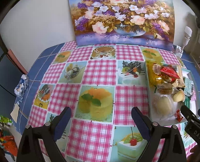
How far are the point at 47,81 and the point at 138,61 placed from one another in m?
0.428

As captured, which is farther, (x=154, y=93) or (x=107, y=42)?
(x=107, y=42)

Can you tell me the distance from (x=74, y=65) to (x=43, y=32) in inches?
21.06

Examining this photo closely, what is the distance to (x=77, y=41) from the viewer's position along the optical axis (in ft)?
1.402

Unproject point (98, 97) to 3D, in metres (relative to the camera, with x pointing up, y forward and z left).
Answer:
(-0.051, 0.242, 0.004)

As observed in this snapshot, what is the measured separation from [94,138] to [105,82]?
0.181 m

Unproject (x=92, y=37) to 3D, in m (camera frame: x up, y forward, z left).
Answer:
(0.245, 0.397, 0.043)

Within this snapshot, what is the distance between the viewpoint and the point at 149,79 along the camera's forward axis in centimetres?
21.5

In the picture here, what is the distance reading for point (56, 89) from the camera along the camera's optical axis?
0.952ft

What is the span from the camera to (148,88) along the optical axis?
0.693 feet

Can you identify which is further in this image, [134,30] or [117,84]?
[134,30]

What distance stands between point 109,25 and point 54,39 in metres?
0.482

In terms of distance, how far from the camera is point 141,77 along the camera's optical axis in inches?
10.09

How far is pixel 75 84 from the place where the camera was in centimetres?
28.6

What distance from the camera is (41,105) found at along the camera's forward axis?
258 millimetres

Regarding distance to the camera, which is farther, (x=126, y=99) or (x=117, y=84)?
(x=117, y=84)

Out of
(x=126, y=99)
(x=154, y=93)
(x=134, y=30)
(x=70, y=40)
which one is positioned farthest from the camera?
(x=70, y=40)

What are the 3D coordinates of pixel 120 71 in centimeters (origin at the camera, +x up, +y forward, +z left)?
(3.4, 28.3, -7.6)

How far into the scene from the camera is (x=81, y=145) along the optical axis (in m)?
0.162

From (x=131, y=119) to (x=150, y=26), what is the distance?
43.8cm

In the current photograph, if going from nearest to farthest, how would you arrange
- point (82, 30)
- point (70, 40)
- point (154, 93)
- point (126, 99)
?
1. point (154, 93)
2. point (126, 99)
3. point (82, 30)
4. point (70, 40)

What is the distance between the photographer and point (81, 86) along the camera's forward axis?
27.8cm

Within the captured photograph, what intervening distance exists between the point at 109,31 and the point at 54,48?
0.462 meters
